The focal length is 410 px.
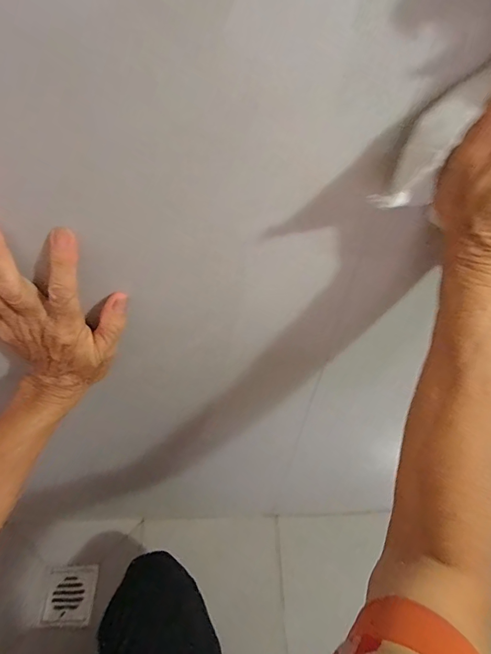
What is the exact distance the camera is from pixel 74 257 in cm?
26.9

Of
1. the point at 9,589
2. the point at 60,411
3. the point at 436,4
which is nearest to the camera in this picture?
the point at 436,4

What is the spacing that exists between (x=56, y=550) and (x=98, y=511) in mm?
94

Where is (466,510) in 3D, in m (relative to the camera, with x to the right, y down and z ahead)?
(0.130, 0.108, 0.243)

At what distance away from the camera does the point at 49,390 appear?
1.112 ft

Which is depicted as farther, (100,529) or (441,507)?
(100,529)

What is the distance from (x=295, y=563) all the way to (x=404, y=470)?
616mm

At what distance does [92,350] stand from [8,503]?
0.140 meters

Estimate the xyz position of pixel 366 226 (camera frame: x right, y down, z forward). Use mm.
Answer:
(78, -65, 266)

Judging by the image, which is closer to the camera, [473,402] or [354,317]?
[473,402]

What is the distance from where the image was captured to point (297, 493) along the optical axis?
0.834 metres

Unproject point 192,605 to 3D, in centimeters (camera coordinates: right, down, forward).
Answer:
(-8.0, 42.3, 62.8)

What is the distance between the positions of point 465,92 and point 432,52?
24 millimetres

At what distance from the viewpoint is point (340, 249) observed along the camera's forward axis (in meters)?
0.285

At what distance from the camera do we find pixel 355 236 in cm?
27.4

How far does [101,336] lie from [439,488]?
255mm

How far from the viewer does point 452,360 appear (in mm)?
249

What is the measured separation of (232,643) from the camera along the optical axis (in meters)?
0.750

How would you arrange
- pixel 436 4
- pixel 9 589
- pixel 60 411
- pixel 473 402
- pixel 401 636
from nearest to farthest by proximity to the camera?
pixel 436 4, pixel 401 636, pixel 473 402, pixel 60 411, pixel 9 589

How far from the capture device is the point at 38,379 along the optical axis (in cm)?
33.8

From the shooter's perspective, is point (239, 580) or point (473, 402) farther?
point (239, 580)

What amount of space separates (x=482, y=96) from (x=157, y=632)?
724mm

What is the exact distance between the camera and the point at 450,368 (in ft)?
0.821
